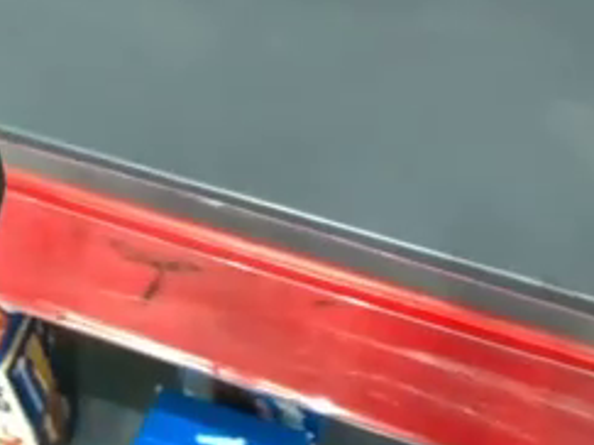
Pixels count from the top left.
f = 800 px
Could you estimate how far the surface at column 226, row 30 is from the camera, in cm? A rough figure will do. 24 cm.
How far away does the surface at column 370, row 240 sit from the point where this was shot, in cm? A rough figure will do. 19 cm.
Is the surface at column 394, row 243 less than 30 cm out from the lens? Yes.
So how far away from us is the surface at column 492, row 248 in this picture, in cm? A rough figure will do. 19 cm.
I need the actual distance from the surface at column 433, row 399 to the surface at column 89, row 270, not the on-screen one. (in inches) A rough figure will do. 4 in.
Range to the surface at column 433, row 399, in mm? 198 mm.
